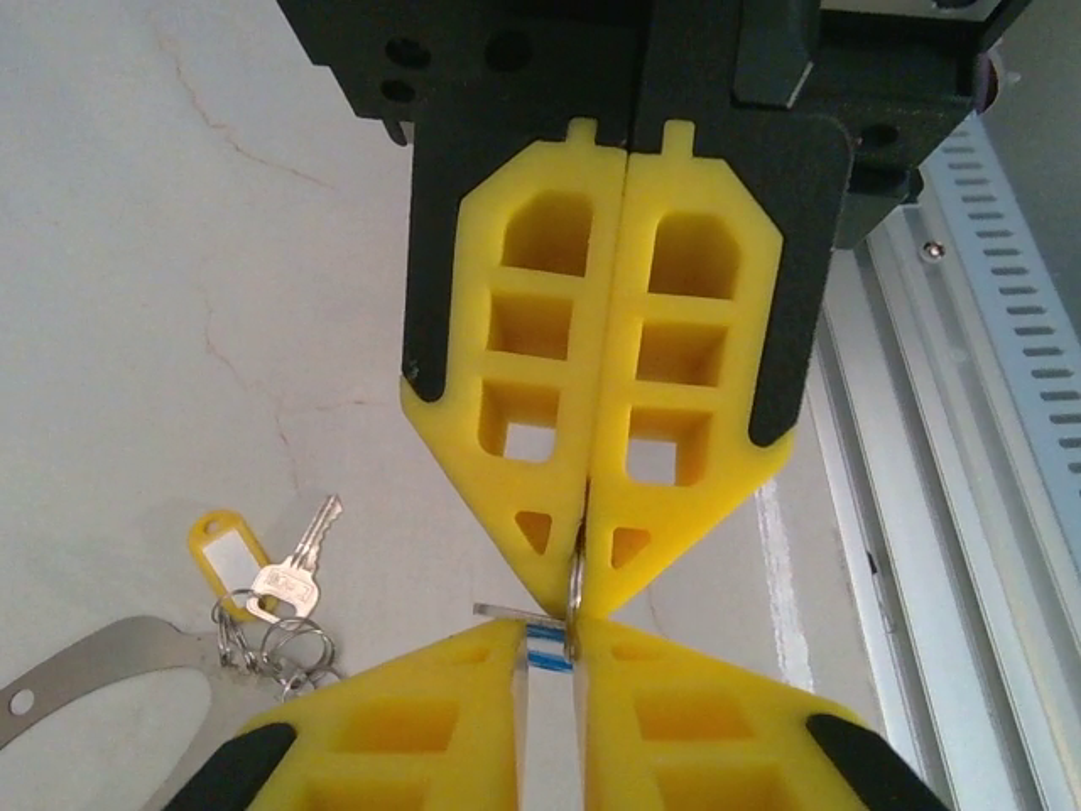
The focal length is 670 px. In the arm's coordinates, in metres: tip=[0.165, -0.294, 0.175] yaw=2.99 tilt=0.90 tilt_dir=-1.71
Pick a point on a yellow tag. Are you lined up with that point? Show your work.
Yellow tag: pixel (223, 544)
Spot straight below the gripper: (563, 697)
Gap right in the picture ≈ -0.132 m
Gap up in the picture ≈ 0.056 m
Picture right, in the arm's axes = (cos(yaw), sin(yaw)) = (cos(2.99), sin(2.99)) = (-0.989, 0.151)
Picture up, in the arm's axes = (-sin(yaw), cos(yaw)) = (-0.151, -0.989)
Move = gap right * picture right + gap up * picture up = -0.132 * (-0.989, 0.151) + 0.056 * (-0.151, -0.989) = (0.122, -0.075) m
New position = tip + move = (0.165, -0.294) + (0.122, -0.075) = (0.287, -0.369) m
Length of the move = sqrt(0.122^2 + (-0.075)^2) = 0.143 m
Lined up (within 0.02 m)? 0.143 >= 0.02, so no
